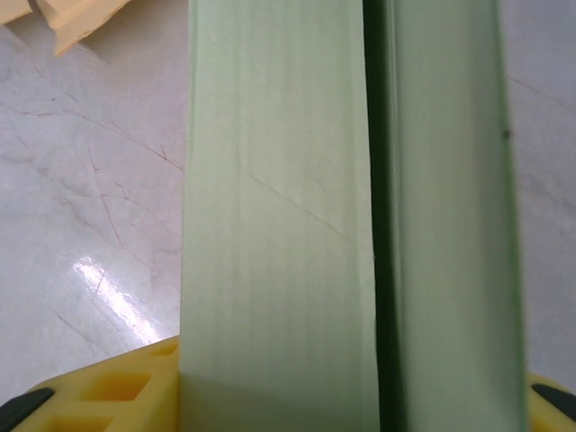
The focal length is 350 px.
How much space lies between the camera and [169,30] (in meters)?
0.191

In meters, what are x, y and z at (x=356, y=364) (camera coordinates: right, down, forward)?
(0.013, 0.026, 0.062)

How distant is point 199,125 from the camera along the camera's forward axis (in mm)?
72

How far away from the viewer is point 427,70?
0.063m

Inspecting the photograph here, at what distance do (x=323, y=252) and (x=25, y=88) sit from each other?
219 mm

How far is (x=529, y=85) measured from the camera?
16.5 centimetres

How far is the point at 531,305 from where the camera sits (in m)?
0.156

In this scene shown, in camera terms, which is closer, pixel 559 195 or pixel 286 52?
pixel 286 52

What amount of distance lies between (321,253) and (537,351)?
0.479 feet

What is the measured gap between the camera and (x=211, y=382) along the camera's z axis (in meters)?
0.066

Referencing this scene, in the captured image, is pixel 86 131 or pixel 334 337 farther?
pixel 86 131

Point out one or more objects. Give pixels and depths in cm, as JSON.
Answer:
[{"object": "box", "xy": [279, 216], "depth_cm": 6.7}]

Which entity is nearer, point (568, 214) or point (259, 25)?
point (259, 25)

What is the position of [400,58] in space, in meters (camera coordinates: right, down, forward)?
(0.022, -0.030, 0.066)

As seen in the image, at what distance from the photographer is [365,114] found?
6.7cm

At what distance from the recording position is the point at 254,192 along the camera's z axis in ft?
0.225

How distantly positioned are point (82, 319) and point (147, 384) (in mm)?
141

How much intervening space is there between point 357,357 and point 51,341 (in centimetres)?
18.3
